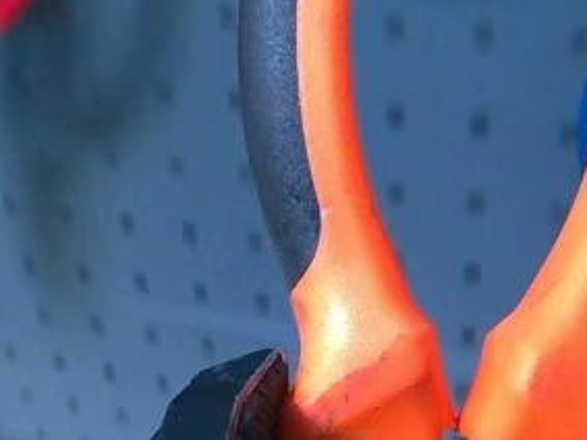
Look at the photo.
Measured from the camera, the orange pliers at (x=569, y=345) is nine centimetres away.
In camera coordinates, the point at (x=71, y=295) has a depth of thirty-five centimetres.
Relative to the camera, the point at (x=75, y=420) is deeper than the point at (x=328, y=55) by thirty centimetres.
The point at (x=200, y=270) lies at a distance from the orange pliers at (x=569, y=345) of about twenty-four centimetres.
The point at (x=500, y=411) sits nine centimetres from the camera.
